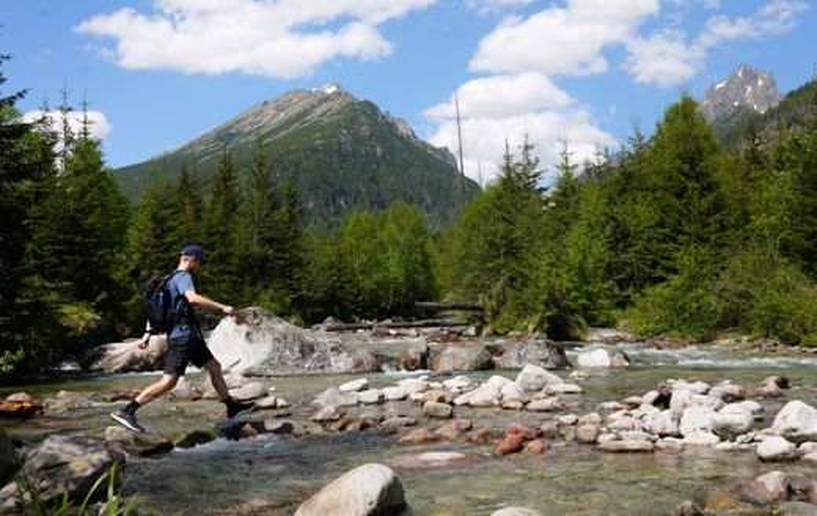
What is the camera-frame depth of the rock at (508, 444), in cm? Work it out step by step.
Edge pixels: (496, 446), (525, 440)
Real span parallel to the image plane ≈ 38.7 cm
Span in pixels = sqrt((525 - 496)^2 + (446 - 440)^2) = 30 px
Focal length ≈ 730 px
Depth = focal length * real span / span in pixels = 730 * 38.7 / 30 = 941.7 cm
